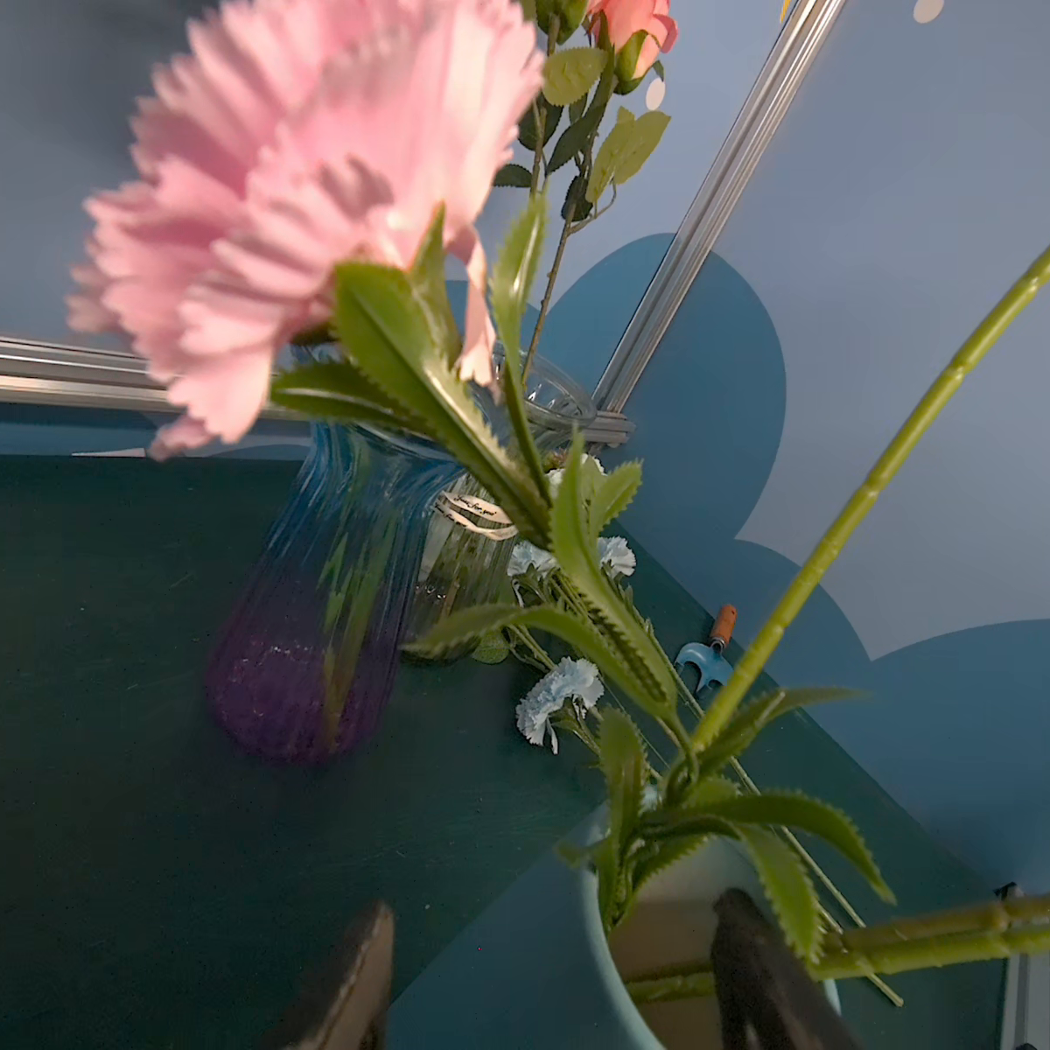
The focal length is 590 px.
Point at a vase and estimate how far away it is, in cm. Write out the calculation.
Location: (300, 675)
Edge pixels: (256, 565), (404, 622)
Apparent size = √((404 - 256)² + (622 - 565)²) = 159 px
Actual size ≈ 7.7 cm
Depth = focal length · actual size / apparent size = 590 · 7.7 / 159 = 28.6 cm
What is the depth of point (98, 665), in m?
0.323
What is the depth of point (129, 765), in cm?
29.5
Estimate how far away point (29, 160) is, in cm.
33.0
